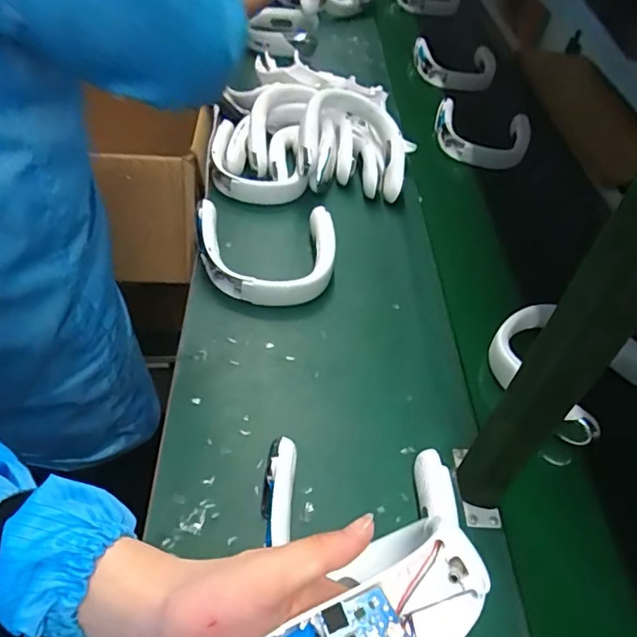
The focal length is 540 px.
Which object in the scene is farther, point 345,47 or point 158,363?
point 345,47

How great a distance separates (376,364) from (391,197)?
0.409 meters

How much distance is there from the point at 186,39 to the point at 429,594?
1.440ft

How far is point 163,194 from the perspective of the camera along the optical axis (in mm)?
920

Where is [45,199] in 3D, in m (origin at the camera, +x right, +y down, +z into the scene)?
(-0.259, -0.112, 0.527)

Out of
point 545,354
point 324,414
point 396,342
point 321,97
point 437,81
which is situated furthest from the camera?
point 437,81

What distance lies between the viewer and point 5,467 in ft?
0.925

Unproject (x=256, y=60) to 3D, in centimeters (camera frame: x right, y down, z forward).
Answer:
(-13.1, -54.8, 120.4)

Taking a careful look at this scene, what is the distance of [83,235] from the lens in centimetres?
59.2

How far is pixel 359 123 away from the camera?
1.084m

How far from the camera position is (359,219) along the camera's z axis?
0.989 m

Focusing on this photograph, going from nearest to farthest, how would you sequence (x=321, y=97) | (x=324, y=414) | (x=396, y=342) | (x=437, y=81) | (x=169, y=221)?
(x=324, y=414) → (x=396, y=342) → (x=169, y=221) → (x=321, y=97) → (x=437, y=81)

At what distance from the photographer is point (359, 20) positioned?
1523 millimetres

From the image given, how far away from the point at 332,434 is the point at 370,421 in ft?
0.174

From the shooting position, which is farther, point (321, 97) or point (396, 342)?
point (321, 97)

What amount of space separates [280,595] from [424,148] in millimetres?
1191

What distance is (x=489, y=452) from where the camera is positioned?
1.744 feet

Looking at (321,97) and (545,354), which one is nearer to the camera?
(545,354)

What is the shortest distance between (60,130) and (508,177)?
894mm

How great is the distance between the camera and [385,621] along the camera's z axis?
0.230m

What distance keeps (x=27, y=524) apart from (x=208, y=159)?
0.834m

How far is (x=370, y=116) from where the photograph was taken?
3.516ft

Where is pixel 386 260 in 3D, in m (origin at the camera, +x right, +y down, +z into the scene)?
(0.115, -0.095, 0.912)
